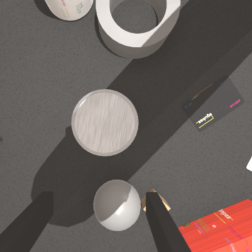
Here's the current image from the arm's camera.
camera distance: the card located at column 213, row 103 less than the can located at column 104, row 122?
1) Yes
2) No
2

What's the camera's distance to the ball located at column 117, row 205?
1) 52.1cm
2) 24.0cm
2

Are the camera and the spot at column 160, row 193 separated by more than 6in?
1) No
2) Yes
2

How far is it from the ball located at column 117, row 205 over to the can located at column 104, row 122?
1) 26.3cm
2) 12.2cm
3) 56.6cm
2

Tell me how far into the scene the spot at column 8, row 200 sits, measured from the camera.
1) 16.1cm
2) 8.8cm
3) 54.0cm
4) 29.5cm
4

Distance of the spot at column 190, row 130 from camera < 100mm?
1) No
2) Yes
1

